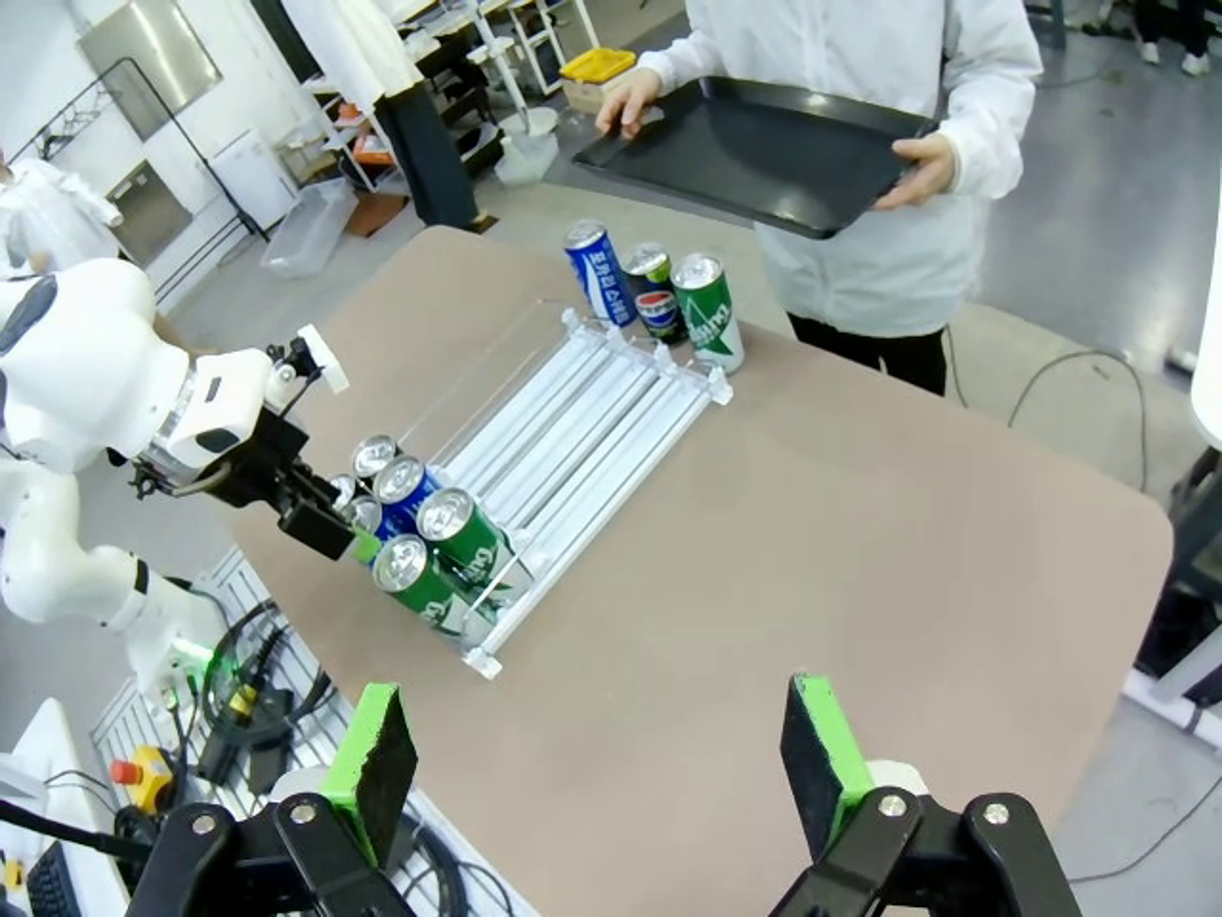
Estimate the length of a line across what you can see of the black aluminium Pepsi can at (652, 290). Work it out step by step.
Actual size ≈ 11.5 cm
Edge pixels: (641, 243), (665, 342)
Size in the image = √((665 − 641)² + (342 − 243)²) = 102 px
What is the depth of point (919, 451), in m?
0.606
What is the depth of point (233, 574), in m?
1.021
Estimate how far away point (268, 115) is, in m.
3.496
